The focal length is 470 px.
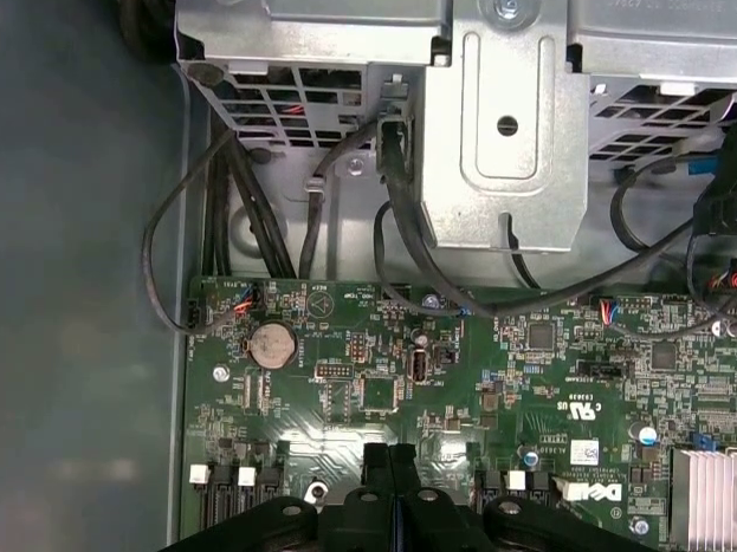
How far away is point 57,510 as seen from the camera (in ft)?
0.407

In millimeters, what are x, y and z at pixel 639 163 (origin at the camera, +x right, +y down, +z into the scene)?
(131, -54, 227)

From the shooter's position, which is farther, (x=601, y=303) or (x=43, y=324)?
(x=601, y=303)

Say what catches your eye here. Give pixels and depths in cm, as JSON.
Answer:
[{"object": "green motherboard", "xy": [460, 372], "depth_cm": 21.5}, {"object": "metal drive cage", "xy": [496, 125], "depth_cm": 13.6}]

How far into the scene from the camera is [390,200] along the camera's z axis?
14.9 cm

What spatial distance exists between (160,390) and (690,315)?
0.240 m

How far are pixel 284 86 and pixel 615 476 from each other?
0.219 m

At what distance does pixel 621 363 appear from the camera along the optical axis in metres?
0.217

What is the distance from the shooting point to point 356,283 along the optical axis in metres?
0.216

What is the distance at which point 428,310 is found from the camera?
0.212 metres

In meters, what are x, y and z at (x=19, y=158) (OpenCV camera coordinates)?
(-0.079, -0.027, 0.104)

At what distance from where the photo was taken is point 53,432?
120 millimetres

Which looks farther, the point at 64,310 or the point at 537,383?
the point at 537,383

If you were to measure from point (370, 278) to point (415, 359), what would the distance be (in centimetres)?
4.7

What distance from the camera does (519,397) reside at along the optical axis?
0.707ft

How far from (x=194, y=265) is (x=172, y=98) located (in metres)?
0.073

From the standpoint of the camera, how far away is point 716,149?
0.641 ft

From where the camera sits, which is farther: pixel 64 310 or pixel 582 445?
pixel 582 445
